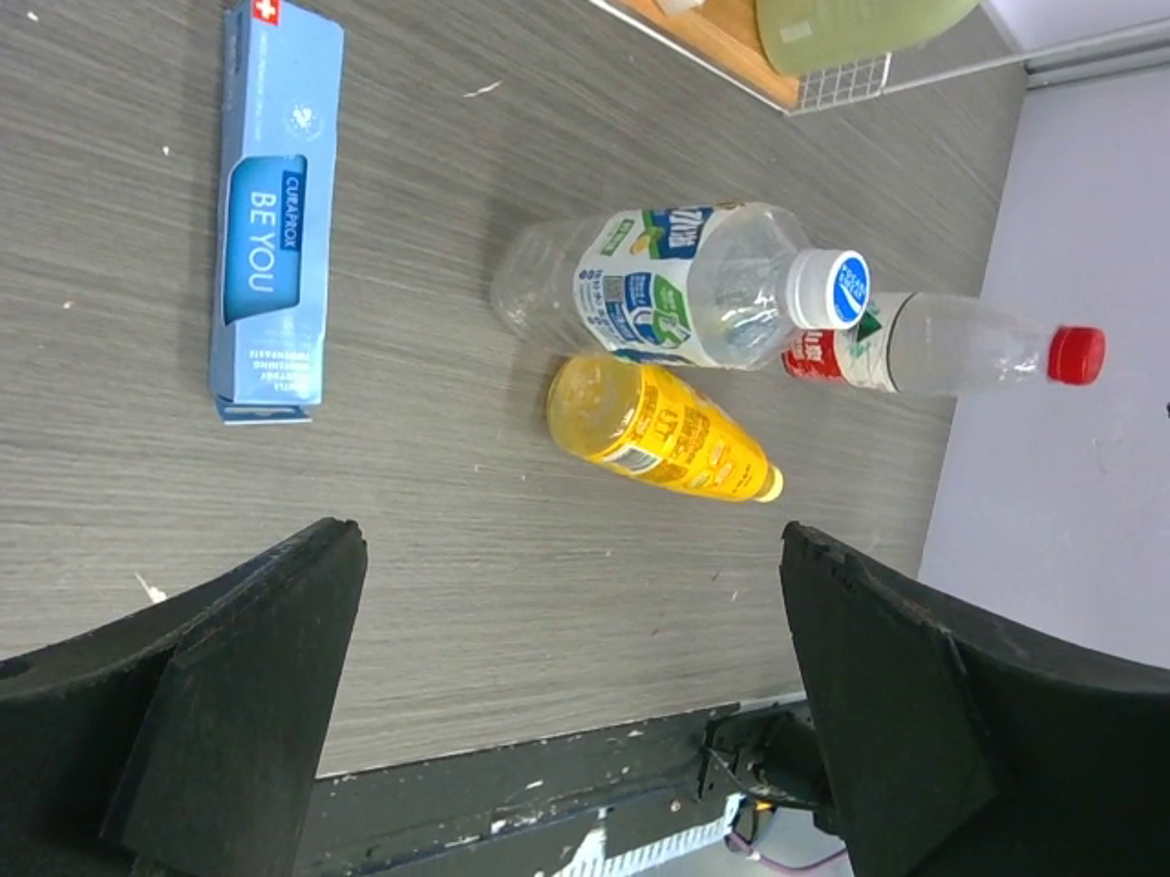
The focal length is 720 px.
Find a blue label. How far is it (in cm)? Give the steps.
Position in the image: (265, 205)
Endpoints: (260, 313), (268, 158)
Apparent size = sqrt((268 - 260)^2 + (313 - 158)^2) = 155 px
Real size: about 6.2 cm
Distance = focal length * real size / apparent size = 720 * 6.2 / 155 = 28.8 cm
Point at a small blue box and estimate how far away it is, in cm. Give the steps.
Position in the image: (282, 50)
Endpoints: (220, 210), (330, 215)
Apparent size = sqrt((330 - 220)^2 + (215 - 210)^2) = 110 px
Real size: about 4.3 cm
Distance = focal length * real size / apparent size = 720 * 4.3 / 110 = 28.1 cm
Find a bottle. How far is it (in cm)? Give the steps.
Position in the image: (684, 284)
Endpoints: (680, 209), (680, 364)
Apparent size = 364 - 209 = 155 px
Real size: about 6.6 cm
Distance = focal length * real size / apparent size = 720 * 6.6 / 155 = 30.7 cm
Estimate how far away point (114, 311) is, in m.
0.28
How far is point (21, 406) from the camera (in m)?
0.27
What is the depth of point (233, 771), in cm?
9.4
